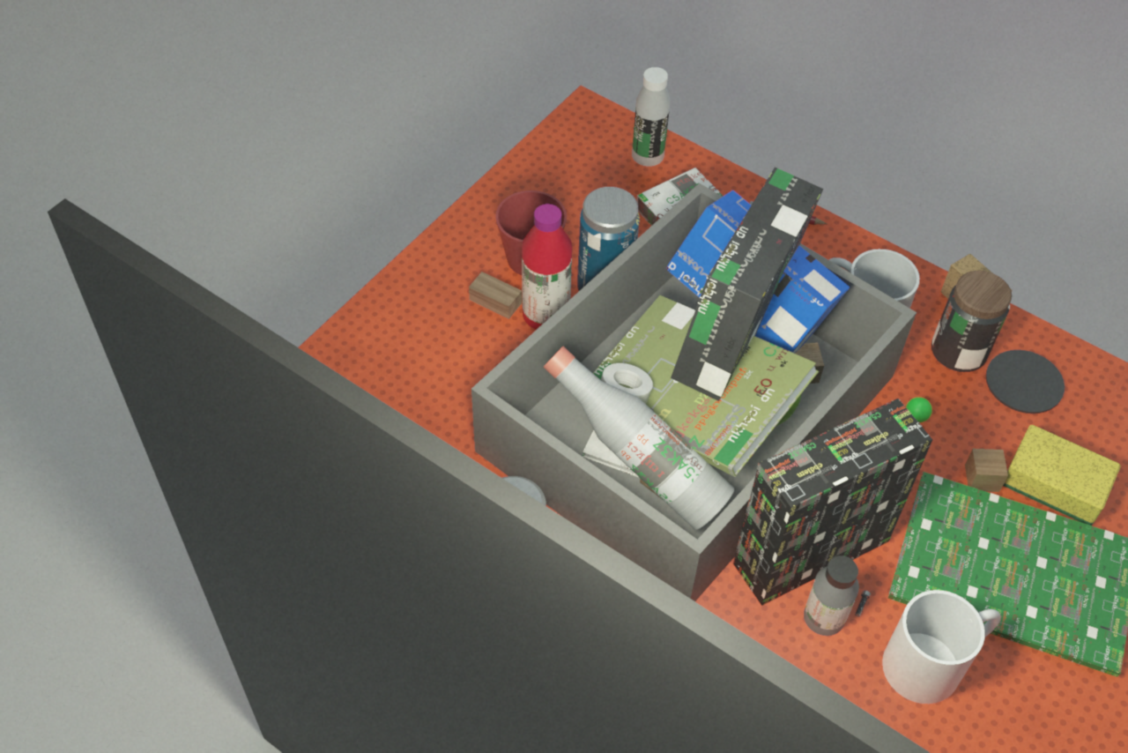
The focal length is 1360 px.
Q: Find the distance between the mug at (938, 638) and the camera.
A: 1.40m
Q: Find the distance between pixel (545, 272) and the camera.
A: 1.54m
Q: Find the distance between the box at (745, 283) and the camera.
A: 1.33m
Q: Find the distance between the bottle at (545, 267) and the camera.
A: 1.54m
